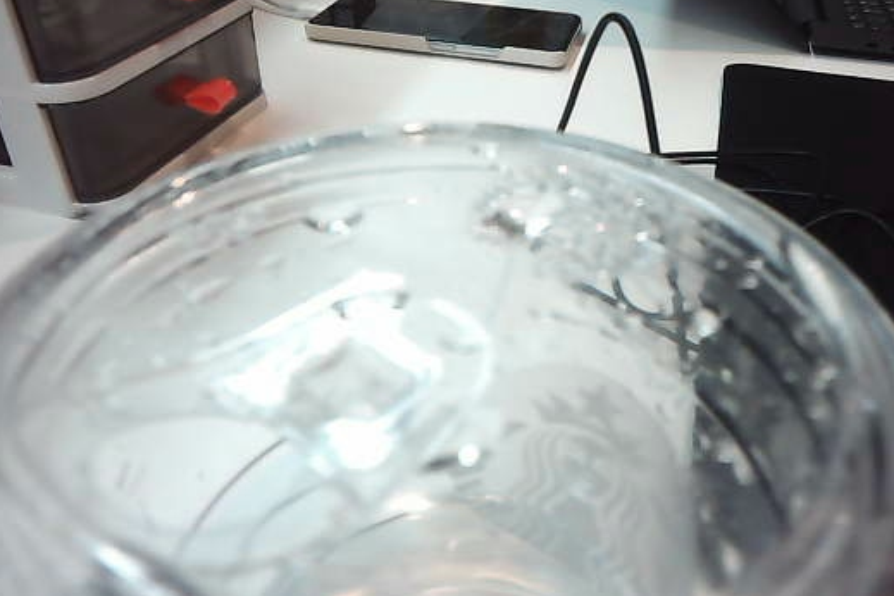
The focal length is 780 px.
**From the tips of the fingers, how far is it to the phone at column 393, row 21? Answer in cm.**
44.1 cm

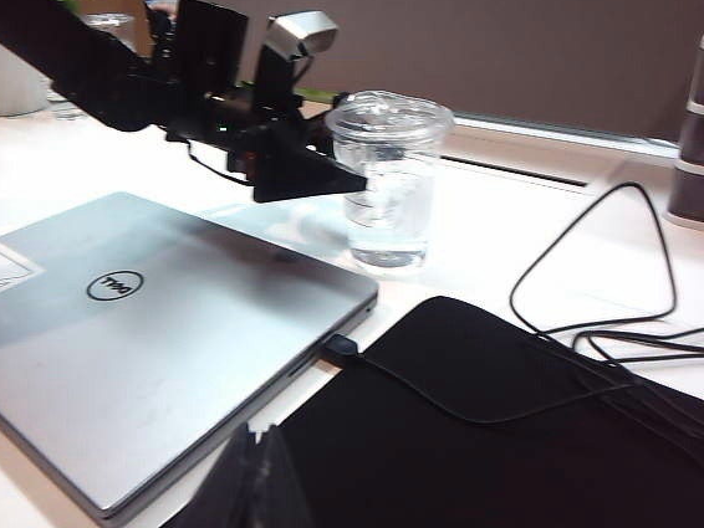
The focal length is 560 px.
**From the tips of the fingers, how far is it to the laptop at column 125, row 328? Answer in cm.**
29.4 cm

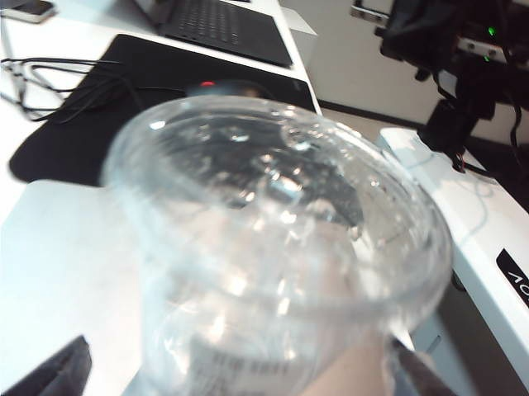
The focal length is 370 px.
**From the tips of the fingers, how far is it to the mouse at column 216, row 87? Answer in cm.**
37.7 cm

